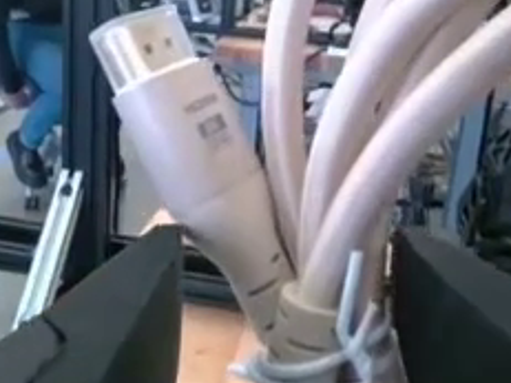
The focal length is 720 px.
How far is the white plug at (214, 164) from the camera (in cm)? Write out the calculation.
True size ~ 1.6 cm
Opposite edges: (158, 193), (251, 146)
Size in pixels = sqrt((251 - 158)**2 + (193 - 146)**2) = 104 px
Depth = focal length * true size / size in pixels = 720 * 1.6 / 104 = 11.1 cm
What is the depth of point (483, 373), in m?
0.078
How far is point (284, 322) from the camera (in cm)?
10.3
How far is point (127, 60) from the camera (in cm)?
10.6
